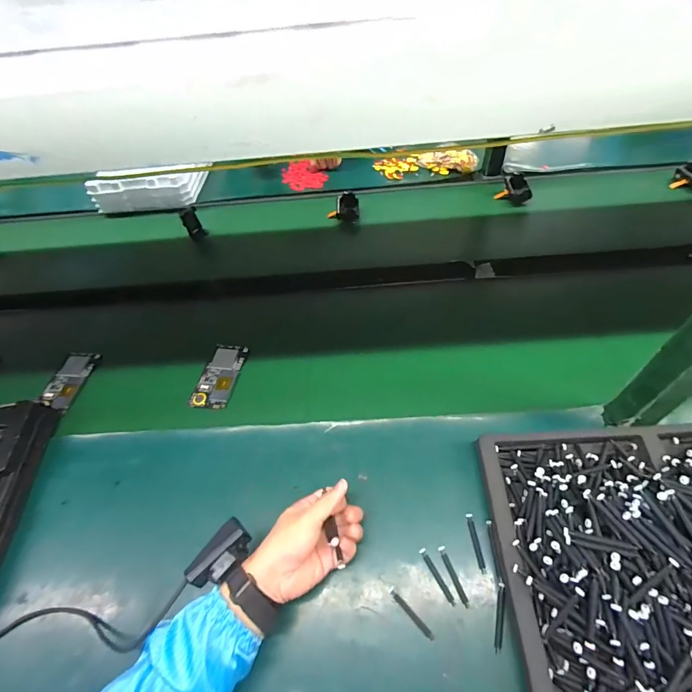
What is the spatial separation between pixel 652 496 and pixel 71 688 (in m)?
0.649

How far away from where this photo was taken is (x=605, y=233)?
0.954m

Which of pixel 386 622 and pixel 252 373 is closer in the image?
pixel 386 622

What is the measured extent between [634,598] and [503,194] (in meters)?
0.793

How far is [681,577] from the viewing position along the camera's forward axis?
1.192 feet

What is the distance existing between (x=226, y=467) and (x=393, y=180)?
798 millimetres

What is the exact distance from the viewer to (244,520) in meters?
0.528

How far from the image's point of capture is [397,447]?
21.65 inches

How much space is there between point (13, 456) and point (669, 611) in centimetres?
82.5

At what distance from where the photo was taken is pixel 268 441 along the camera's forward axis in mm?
575

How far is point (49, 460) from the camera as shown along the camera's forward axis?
1.919ft

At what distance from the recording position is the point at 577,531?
40.2 cm

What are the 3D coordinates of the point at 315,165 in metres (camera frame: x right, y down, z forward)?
(-0.082, -0.499, 1.014)

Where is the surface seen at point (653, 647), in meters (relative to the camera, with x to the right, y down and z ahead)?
(0.296, 0.288, 0.361)

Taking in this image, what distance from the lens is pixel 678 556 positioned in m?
0.371

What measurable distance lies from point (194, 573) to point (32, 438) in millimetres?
370

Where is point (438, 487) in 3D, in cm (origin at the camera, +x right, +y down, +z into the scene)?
(12.5, 18.8, 50.4)

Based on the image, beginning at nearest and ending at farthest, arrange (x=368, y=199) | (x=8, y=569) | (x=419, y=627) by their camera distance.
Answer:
(x=419, y=627), (x=8, y=569), (x=368, y=199)

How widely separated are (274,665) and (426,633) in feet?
0.553

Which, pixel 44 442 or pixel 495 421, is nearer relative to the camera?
pixel 495 421

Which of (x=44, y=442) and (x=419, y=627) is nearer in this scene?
(x=419, y=627)

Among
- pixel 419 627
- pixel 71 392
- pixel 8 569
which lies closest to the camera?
pixel 419 627

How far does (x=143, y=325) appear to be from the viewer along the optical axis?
1.001 meters
